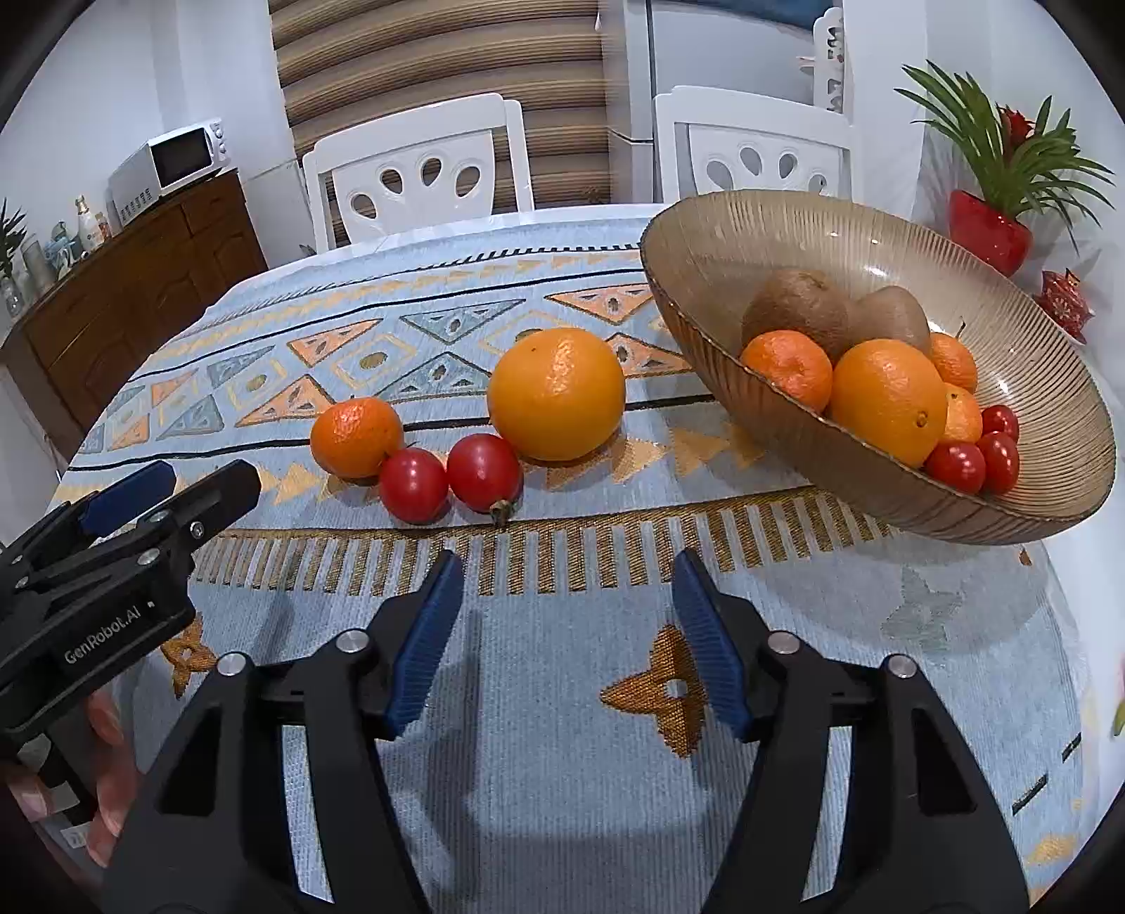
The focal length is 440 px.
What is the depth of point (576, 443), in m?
0.164
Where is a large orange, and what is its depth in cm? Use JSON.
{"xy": [556, 388], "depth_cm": 15.6}
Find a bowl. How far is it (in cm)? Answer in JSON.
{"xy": [709, 252], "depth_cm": 22.8}
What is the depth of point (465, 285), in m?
0.300
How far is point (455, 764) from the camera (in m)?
0.104
